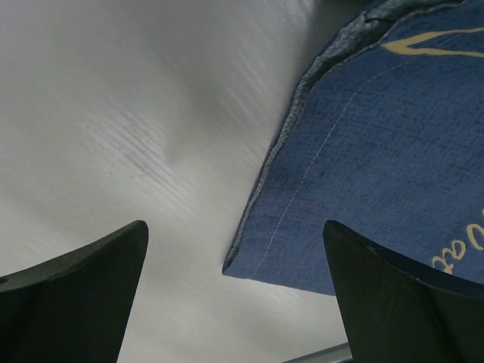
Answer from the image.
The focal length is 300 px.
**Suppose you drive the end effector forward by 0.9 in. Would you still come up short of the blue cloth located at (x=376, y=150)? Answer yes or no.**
yes

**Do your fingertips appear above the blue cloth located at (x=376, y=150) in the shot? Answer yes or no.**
no

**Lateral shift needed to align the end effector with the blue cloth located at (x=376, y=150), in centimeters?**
right 7.5 cm

